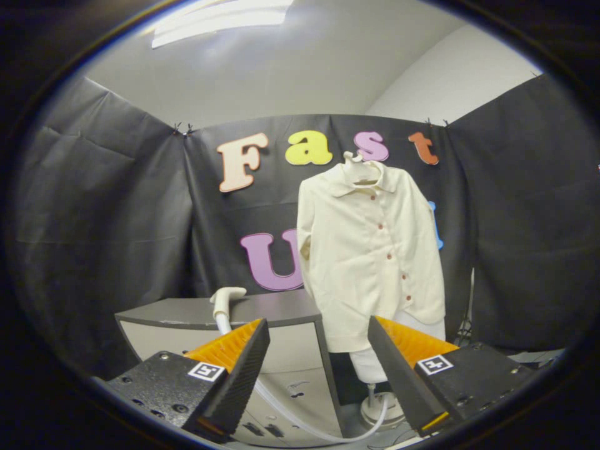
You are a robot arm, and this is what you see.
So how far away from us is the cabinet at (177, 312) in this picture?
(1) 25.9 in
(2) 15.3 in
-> (2)
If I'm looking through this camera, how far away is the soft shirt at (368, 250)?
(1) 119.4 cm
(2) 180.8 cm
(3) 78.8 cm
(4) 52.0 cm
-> (4)
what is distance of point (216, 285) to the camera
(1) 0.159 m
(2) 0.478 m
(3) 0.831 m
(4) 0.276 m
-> (3)
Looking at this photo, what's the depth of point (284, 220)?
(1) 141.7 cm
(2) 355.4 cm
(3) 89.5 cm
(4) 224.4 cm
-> (3)
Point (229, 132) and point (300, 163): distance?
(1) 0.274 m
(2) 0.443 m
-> (2)
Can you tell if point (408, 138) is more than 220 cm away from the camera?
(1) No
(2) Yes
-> (1)
